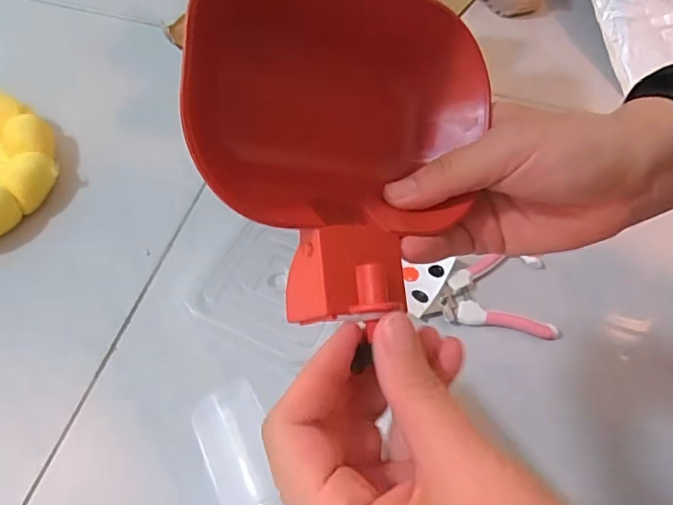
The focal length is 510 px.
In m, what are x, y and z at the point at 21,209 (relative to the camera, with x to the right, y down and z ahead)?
(-0.360, -0.049, 0.565)

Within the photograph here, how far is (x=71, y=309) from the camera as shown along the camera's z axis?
1.726ft

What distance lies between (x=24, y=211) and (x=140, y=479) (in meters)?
0.333

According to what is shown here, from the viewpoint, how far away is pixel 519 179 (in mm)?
222

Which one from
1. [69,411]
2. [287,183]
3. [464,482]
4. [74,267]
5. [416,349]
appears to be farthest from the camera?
[74,267]

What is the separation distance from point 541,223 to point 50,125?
62.6 cm

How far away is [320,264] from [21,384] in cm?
43.2

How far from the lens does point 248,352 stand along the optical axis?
1.631ft

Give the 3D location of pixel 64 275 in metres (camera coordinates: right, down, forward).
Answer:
(-0.301, 0.025, 0.553)

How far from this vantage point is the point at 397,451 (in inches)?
7.44

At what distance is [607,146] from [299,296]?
5.67 inches

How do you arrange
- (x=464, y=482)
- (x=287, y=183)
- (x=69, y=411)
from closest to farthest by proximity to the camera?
(x=464, y=482), (x=287, y=183), (x=69, y=411)

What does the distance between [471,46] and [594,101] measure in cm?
60.2

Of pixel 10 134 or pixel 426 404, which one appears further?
pixel 10 134

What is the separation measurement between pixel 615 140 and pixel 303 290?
0.148 metres

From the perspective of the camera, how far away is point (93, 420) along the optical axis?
1.503ft

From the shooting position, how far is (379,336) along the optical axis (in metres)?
0.176

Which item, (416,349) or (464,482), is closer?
(464,482)

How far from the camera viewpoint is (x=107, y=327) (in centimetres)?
51.9

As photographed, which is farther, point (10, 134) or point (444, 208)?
point (10, 134)

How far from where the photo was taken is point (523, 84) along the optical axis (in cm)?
78.0

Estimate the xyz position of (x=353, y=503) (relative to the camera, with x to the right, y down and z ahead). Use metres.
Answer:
(0.004, 0.069, 0.144)

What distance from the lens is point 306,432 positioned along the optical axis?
6.31 inches
